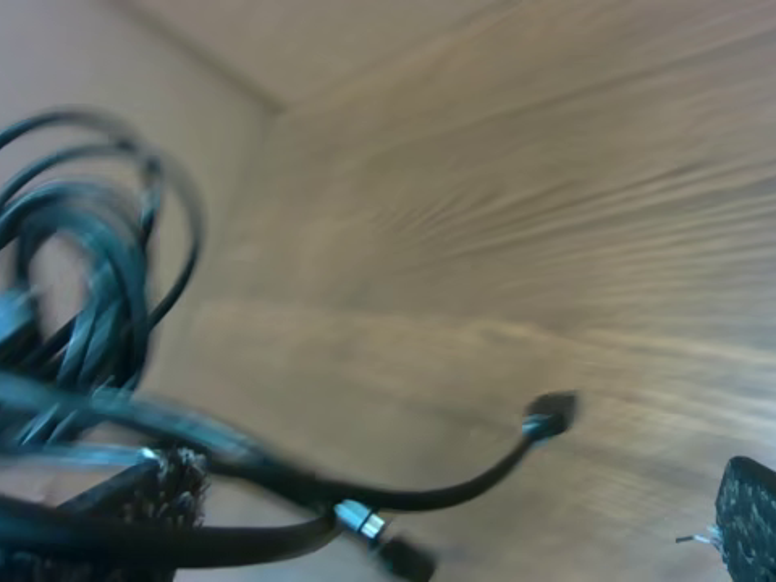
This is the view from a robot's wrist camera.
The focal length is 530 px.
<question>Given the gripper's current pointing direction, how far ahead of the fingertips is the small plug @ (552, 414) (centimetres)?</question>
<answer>21.4 centimetres</answer>
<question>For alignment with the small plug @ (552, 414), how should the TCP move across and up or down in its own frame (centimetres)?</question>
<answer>5.6 centimetres to the right and 15.2 centimetres down</answer>
